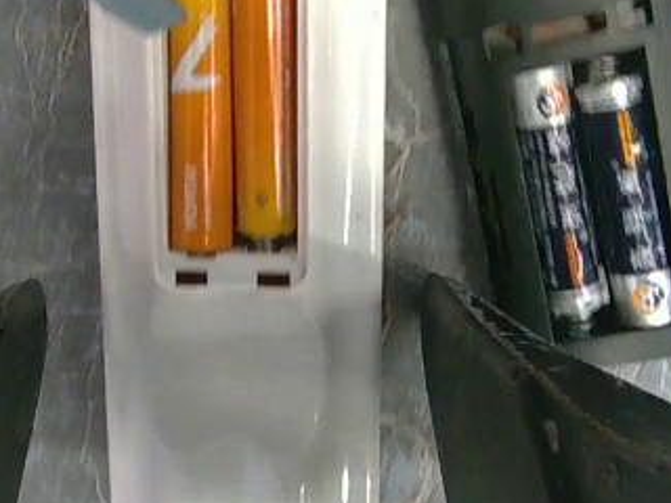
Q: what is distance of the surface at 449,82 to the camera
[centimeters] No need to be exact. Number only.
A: 14
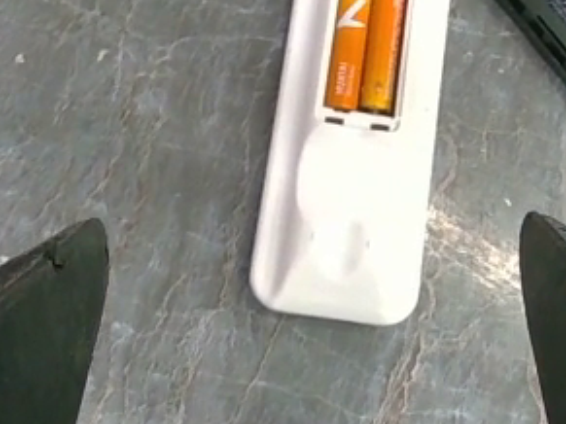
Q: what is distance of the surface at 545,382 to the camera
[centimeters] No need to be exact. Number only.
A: 14
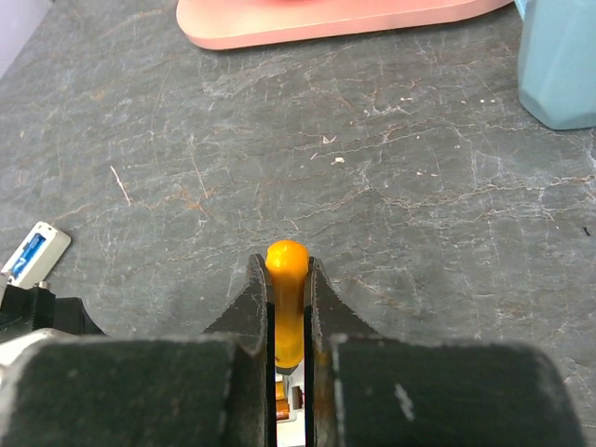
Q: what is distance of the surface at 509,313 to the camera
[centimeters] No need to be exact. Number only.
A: 21
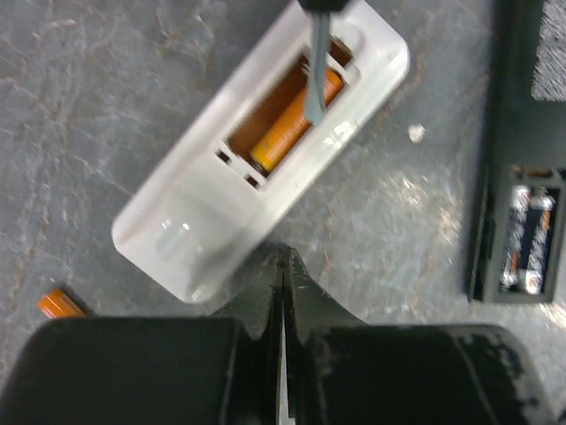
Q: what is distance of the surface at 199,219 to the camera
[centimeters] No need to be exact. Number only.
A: 13
